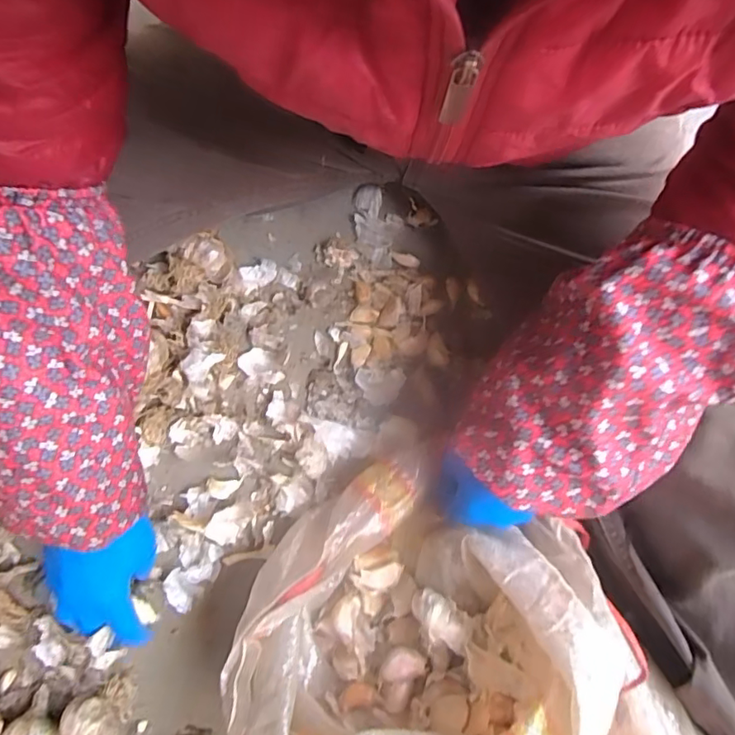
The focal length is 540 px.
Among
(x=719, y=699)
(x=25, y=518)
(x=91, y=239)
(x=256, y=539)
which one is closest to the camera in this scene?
(x=91, y=239)

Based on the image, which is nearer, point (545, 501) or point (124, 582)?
point (545, 501)

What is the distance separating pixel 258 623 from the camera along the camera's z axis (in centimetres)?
41.2

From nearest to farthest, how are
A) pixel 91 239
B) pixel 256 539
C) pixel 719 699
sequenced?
pixel 91 239 < pixel 719 699 < pixel 256 539

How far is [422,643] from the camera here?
415 mm

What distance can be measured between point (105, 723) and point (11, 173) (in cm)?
41.5

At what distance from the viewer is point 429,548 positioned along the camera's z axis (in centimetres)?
45.1

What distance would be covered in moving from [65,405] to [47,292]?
0.236 ft

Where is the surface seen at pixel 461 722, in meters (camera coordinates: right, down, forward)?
(0.062, 0.232, 0.386)

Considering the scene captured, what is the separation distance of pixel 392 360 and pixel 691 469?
248 mm

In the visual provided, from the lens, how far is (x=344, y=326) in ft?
1.69

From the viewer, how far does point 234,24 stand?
0.18 metres

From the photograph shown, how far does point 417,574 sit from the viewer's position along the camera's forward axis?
451 mm

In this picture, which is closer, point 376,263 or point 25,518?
point 25,518

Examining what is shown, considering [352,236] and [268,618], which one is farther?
[352,236]

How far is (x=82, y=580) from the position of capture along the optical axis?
1.353 feet

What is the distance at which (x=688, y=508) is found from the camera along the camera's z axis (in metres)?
0.41

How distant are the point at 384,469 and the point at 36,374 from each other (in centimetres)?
27.3

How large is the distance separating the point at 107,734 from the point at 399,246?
475mm

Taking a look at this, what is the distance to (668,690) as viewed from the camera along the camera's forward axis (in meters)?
0.43

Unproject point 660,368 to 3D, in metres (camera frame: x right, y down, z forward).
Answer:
(0.166, -0.001, 0.315)

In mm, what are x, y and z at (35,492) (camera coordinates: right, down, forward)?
(-203, 75, 335)

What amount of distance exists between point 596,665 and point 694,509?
0.454 ft
